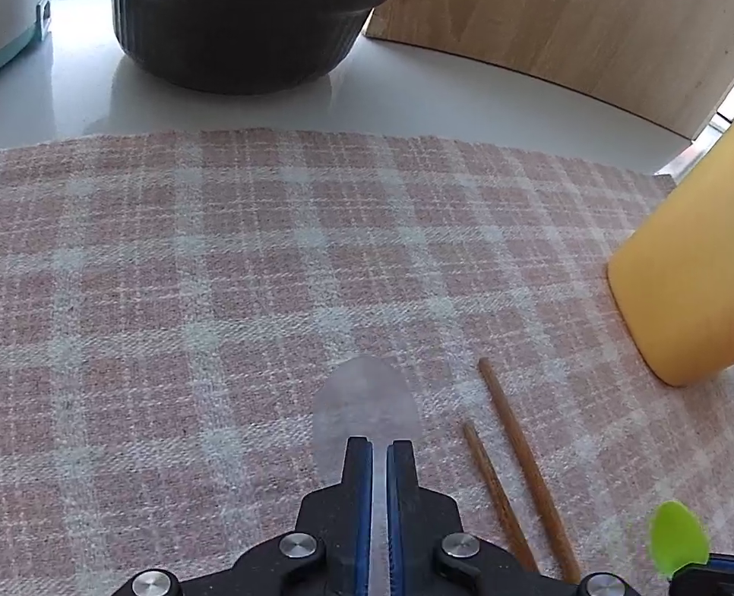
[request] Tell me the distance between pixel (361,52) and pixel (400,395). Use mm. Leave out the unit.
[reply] 254
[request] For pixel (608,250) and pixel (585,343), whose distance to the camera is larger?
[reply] pixel (608,250)
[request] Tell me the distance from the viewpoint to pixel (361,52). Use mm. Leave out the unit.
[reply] 305
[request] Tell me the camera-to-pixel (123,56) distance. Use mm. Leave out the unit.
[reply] 226
